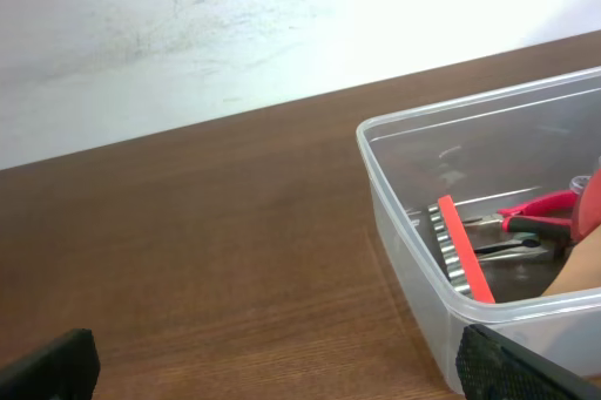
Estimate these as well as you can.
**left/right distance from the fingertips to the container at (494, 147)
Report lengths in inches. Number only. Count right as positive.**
+6.9

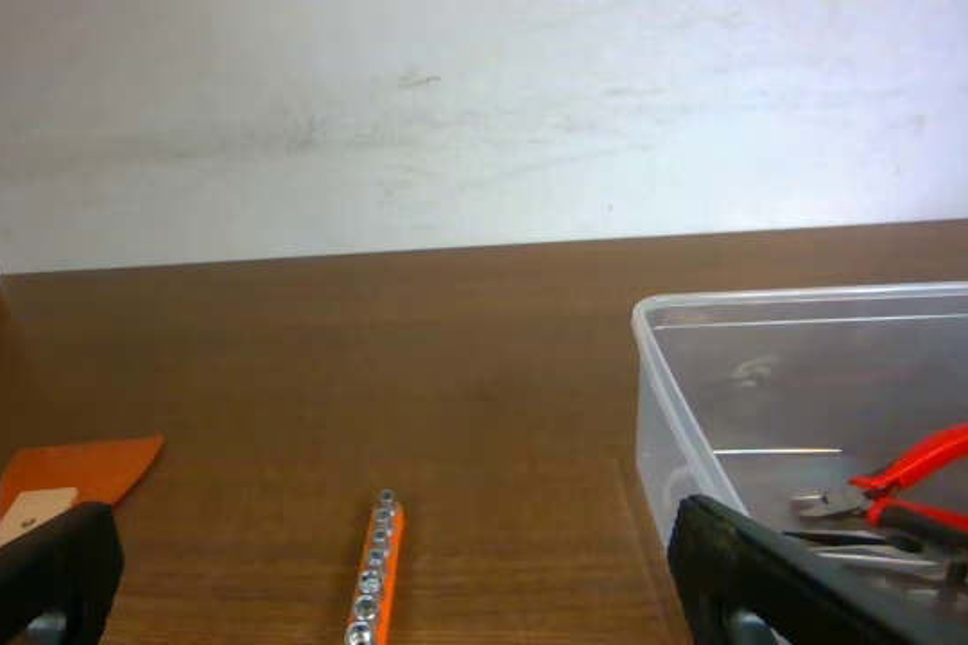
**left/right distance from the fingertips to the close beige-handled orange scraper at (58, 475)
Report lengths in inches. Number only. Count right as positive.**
-8.5

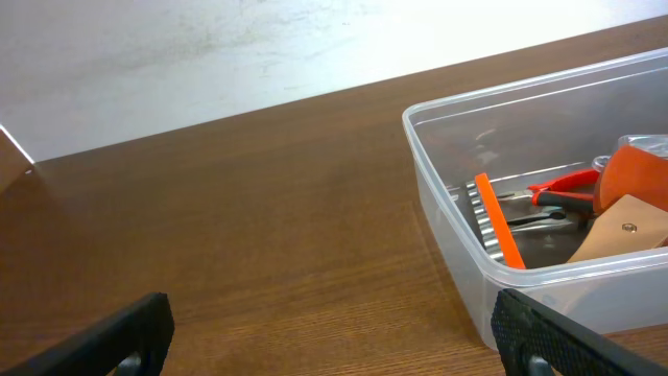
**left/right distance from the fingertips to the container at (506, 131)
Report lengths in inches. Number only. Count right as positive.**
+6.2

